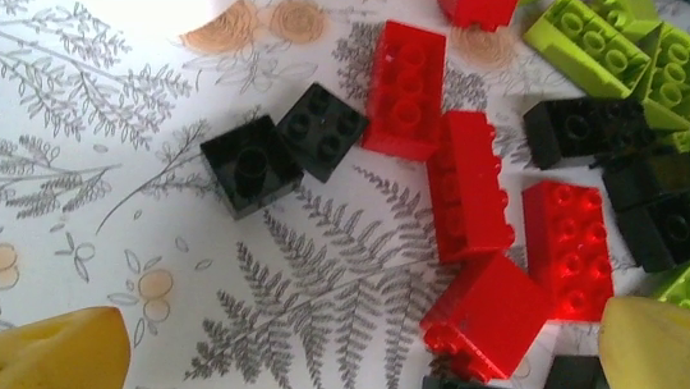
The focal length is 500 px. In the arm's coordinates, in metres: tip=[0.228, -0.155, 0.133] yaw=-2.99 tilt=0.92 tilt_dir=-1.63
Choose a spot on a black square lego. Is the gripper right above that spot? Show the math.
Black square lego: at (256, 170)
Going straight down, the gripper lands at: (284, 354)
Gap right in the picture ≈ -0.017 m
Gap up in the picture ≈ 0.068 m
Picture right, in the arm's axes = (cos(yaw), sin(yaw)) = (cos(-2.99), sin(-2.99)) = (-0.989, -0.151)
Picture up, in the arm's axes = (-sin(yaw), cos(yaw)) = (0.151, -0.989)
Move = gap right · picture right + gap up · picture up = -0.017 · (-0.989, -0.151) + 0.068 · (0.151, -0.989) = (0.027, -0.065) m
New position = tip + move = (0.228, -0.155) + (0.027, -0.065) = (0.255, -0.220) m
Distance to move = √(0.027² + (-0.065)²) = 0.070 m
Lined up (within 0.02 m)? 0.070 ≥ 0.02, so no
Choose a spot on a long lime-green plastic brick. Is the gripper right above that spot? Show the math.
Long lime-green plastic brick: at (571, 36)
Going straight down, the gripper lands at: (284, 354)
Gap right in the picture ≈ 0.150 m
Gap up in the picture ≈ 0.163 m
Picture right, in the arm's axes = (cos(yaw), sin(yaw)) = (cos(-2.99), sin(-2.99)) = (-0.989, -0.151)
Picture up, in the arm's axes = (-sin(yaw), cos(yaw)) = (0.151, -0.989)
Move = gap right · picture right + gap up · picture up = 0.150 · (-0.989, -0.151) + 0.163 · (0.151, -0.989) = (-0.124, -0.184) m
New position = tip + move = (0.228, -0.155) + (-0.124, -0.184) = (0.104, -0.339) m
Distance to move = √((-0.124)² + (-0.184)²) = 0.222 m
Lined up (within 0.02 m)? 0.222 ≥ 0.02, so no
